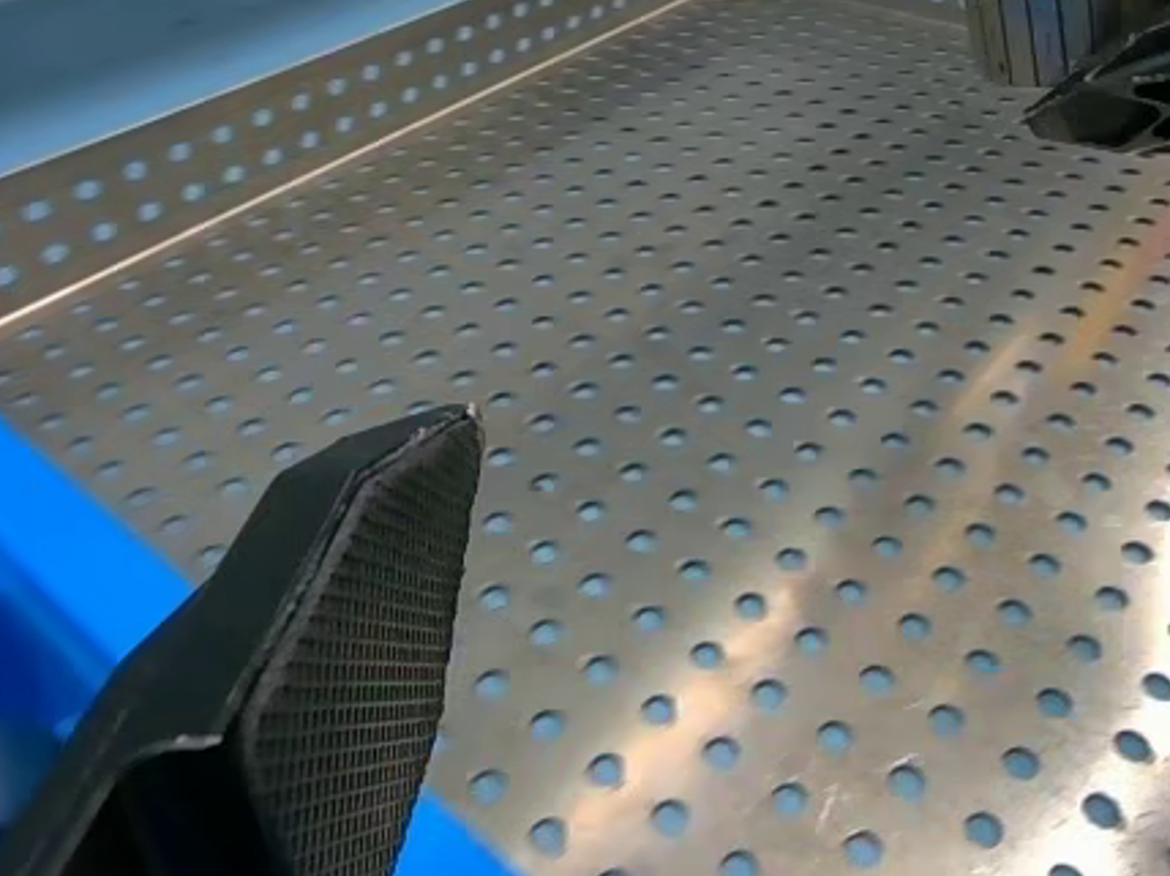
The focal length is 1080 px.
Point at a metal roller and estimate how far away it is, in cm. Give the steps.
Pixel: (1051, 1)
Edge pixels: (968, 16), (1145, 4)
Apparent size = √((1145 − 968)² + (16 − 4)²) = 177 px
Physical size ≈ 3.1 cm
Distance = focal length × physical size / apparent size = 1080 × 3.1 / 177 = 18.9 cm
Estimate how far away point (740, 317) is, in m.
0.29
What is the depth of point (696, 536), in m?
0.23
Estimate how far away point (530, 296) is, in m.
0.30
